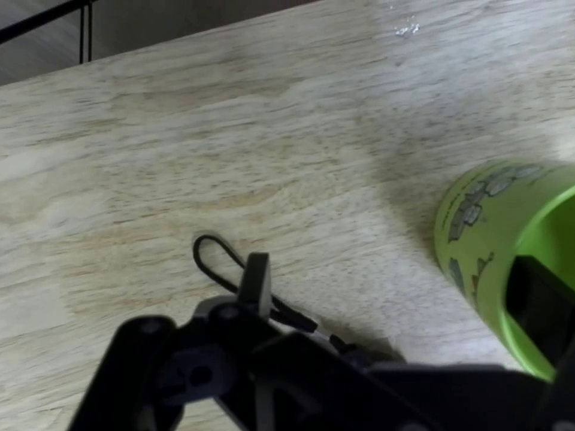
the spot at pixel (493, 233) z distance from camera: 165 mm
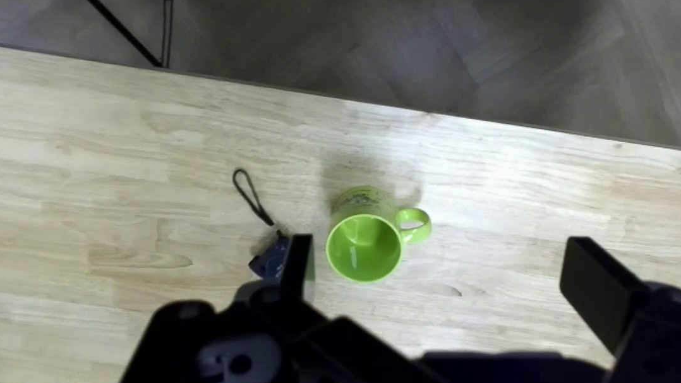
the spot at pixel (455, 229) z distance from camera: 598 mm
